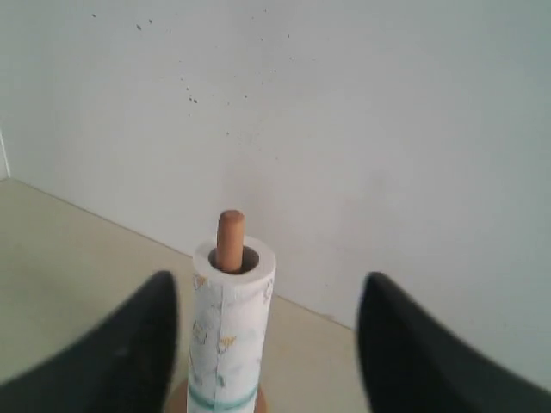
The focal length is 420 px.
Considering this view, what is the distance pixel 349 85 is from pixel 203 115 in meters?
0.239

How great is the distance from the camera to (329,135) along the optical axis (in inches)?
22.49

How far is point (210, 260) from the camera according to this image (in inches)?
16.57

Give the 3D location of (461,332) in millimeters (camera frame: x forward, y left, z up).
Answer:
(617, -269, -207)

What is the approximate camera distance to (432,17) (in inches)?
17.95

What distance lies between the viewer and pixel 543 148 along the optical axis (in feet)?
1.517

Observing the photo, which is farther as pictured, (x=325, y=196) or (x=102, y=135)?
(x=102, y=135)

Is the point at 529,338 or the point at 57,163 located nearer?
the point at 529,338

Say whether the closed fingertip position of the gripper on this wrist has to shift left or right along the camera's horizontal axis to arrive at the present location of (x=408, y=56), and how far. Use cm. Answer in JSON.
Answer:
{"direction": "right", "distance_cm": 15.2}

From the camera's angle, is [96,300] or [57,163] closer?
[96,300]

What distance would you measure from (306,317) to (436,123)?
461mm

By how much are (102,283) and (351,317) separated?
0.434m

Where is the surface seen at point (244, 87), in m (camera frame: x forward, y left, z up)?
(0.598, 0.041, 0.143)

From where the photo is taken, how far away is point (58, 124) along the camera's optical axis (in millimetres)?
827

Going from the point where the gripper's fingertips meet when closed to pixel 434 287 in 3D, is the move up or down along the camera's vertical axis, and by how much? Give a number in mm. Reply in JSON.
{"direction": "down", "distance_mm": 108}

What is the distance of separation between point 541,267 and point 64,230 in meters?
0.833

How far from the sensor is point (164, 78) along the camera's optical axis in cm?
65.8

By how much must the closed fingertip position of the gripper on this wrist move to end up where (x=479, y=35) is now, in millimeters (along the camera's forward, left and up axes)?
(323, -212, 191)

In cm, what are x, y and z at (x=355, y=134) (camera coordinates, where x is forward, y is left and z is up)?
(55.3, -10.6, 7.1)

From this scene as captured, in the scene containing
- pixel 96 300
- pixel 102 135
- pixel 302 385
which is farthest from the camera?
pixel 102 135

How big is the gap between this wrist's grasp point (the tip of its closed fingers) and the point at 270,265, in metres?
0.294

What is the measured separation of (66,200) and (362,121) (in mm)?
697

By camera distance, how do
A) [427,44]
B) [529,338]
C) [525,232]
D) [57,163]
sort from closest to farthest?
[427,44] < [525,232] < [529,338] < [57,163]

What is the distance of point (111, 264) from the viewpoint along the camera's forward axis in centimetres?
79.6

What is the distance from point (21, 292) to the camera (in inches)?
28.04

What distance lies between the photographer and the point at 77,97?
0.768 m

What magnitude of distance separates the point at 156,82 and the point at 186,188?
0.184 m
